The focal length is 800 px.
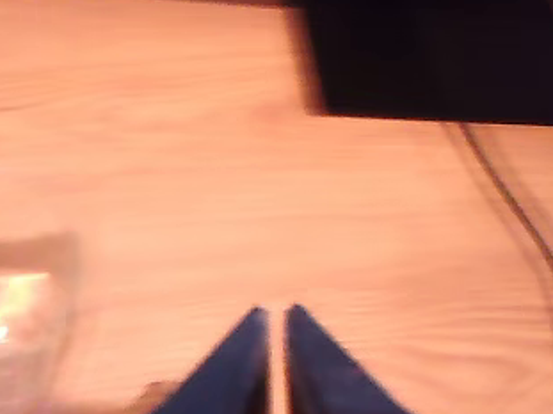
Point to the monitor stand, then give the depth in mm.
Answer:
[432,22], 504 mm

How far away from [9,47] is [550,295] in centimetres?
30.4

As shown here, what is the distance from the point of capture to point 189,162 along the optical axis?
39.9 cm

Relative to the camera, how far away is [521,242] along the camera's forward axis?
16.43 inches

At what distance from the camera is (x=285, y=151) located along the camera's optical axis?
41.8 centimetres

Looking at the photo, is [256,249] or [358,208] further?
[358,208]

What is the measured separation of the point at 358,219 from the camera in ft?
1.319

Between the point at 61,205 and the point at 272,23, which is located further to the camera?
the point at 272,23

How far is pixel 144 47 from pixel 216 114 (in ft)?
0.197

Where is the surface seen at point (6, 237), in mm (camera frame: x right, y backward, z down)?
(-118, -351, 13)

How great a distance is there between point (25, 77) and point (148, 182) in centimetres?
8.9

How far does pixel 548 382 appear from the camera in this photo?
1.215 feet

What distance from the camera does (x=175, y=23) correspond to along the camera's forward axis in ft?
1.502

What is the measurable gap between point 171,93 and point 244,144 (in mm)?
50

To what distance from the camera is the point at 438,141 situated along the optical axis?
44.9 cm

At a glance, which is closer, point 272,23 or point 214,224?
point 214,224

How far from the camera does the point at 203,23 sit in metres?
0.464

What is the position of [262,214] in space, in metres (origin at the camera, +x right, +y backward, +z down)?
(-0.007, -0.391, 0.003)
